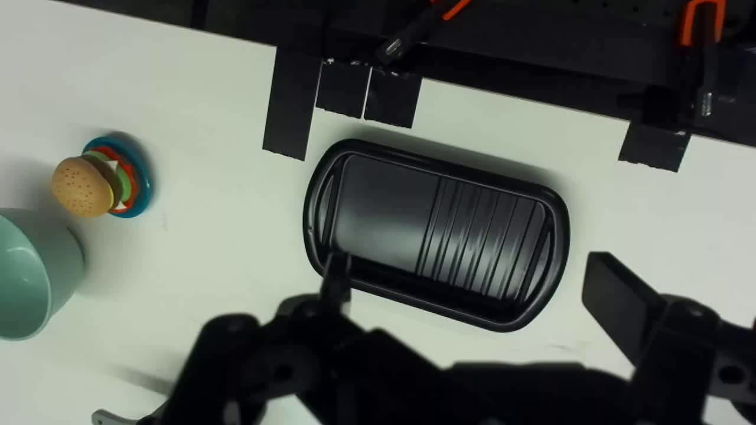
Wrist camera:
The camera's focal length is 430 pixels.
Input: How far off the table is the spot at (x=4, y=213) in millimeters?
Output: 63
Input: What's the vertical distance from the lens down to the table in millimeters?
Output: 429
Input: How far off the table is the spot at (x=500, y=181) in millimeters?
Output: 22
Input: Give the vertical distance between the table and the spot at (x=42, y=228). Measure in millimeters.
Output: 47
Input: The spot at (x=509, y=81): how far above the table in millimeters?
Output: 0
